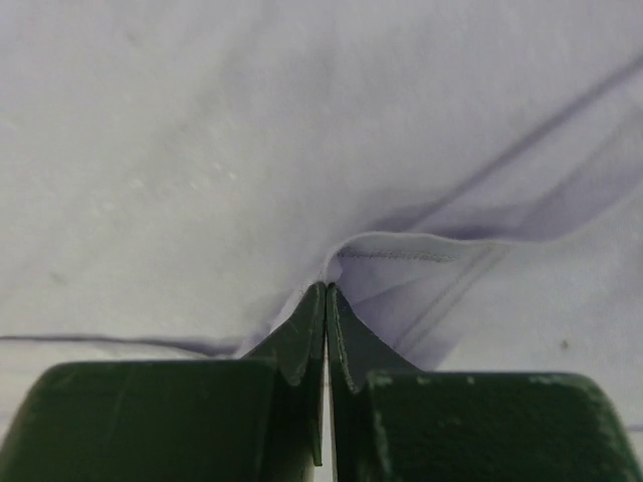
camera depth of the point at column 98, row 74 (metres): 0.169
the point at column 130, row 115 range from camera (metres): 0.173
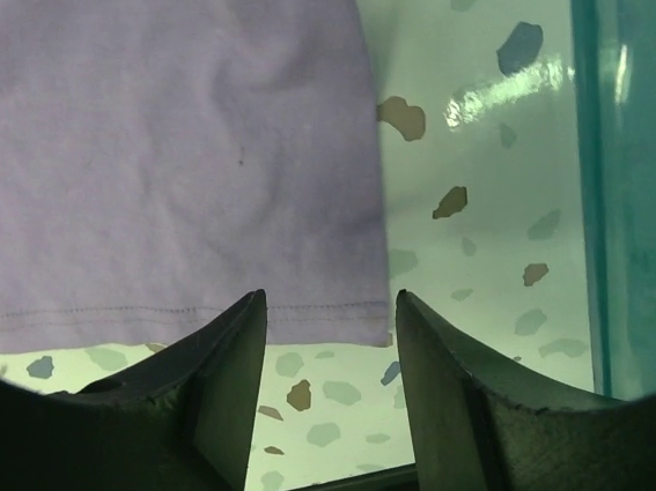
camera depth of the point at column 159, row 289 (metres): 0.195
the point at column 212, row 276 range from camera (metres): 0.189
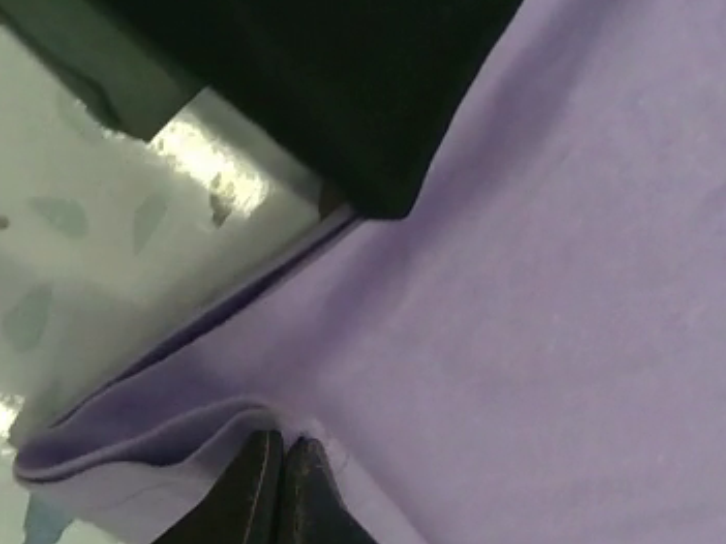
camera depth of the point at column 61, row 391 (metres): 0.191
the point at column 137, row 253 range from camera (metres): 0.193
